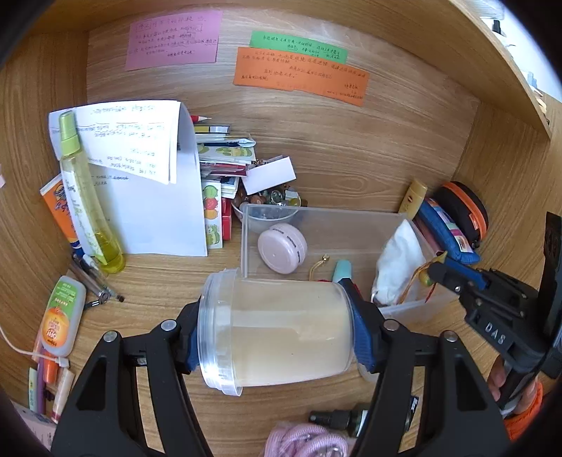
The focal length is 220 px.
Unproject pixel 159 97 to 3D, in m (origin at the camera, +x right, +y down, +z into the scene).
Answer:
(-0.181, -0.194, 0.242)

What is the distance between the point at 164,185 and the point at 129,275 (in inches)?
5.38

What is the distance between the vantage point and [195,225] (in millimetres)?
254

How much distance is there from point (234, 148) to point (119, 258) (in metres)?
0.219

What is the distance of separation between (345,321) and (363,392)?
0.566 ft

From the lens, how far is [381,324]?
7.1 cm

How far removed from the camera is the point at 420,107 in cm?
30.0

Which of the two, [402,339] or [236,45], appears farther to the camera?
[236,45]

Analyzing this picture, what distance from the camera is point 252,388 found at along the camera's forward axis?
0.540 ft

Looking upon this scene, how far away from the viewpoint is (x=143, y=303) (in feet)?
0.689

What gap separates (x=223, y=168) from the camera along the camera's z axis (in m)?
0.227

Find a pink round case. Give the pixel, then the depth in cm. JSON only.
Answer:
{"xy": [282, 248], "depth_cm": 24.2}

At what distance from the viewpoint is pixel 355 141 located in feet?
1.115

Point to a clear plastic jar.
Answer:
[277,330]

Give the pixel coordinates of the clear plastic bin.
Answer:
(351, 218)

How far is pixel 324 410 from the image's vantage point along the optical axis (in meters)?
0.152

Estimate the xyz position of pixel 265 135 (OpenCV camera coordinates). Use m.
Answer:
(-0.025, -0.144, 0.316)

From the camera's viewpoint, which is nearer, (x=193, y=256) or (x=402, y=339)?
(x=402, y=339)

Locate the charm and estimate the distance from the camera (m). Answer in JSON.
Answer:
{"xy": [426, 277], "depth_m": 0.169}

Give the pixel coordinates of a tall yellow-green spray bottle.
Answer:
[87,197]

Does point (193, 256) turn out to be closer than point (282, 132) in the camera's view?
Yes

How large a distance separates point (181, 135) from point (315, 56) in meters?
0.228
